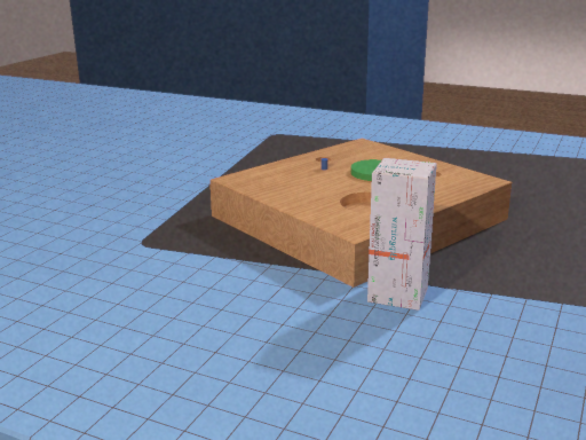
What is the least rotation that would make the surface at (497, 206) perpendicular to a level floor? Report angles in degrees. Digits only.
0
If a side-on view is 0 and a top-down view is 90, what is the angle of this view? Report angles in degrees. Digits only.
23
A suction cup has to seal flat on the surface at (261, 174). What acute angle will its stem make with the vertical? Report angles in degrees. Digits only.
0
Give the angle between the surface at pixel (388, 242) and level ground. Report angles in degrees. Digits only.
90
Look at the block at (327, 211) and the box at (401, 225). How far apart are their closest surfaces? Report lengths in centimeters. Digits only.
0.5
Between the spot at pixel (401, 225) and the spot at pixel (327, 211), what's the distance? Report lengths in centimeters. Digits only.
10.4
